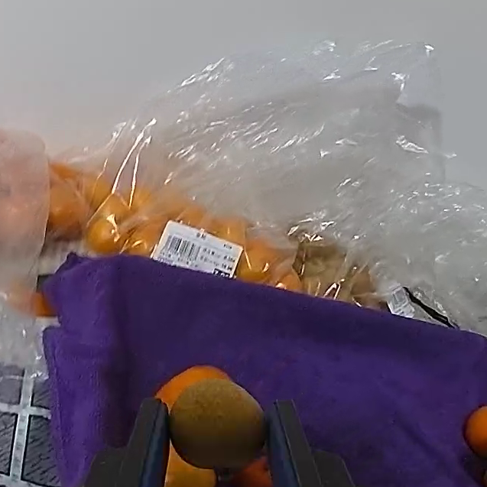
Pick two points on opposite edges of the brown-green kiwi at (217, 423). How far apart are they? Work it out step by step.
Real span ≈ 2.3 cm
Edge pixels: (217, 380), (217, 469)
Span in pixels = 469 - 380 = 89 px
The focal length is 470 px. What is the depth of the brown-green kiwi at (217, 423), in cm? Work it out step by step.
Distance from the camera = focal length × real span / span in pixels = 470 × 2.3 / 89 = 12.1 cm
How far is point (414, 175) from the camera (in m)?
0.405
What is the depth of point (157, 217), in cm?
33.7
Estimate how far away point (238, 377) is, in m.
0.280
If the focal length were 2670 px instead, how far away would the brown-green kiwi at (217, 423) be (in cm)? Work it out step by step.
Distance from the camera = focal length × real span / span in pixels = 2670 × 2.3 / 89 = 69.0 cm
